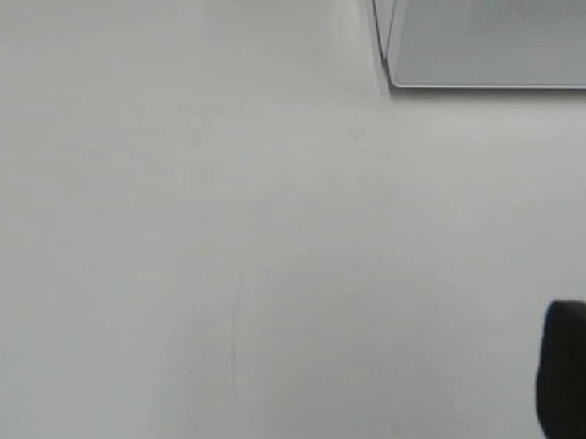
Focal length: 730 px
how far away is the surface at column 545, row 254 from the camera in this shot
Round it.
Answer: approx. 0.45 metres
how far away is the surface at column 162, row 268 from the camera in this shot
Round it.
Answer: approx. 0.44 metres
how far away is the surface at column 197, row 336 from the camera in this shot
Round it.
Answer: approx. 0.41 metres
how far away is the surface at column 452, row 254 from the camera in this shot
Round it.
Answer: approx. 0.45 metres
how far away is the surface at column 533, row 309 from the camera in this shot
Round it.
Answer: approx. 0.43 metres
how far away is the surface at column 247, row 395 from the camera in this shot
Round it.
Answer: approx. 0.39 metres
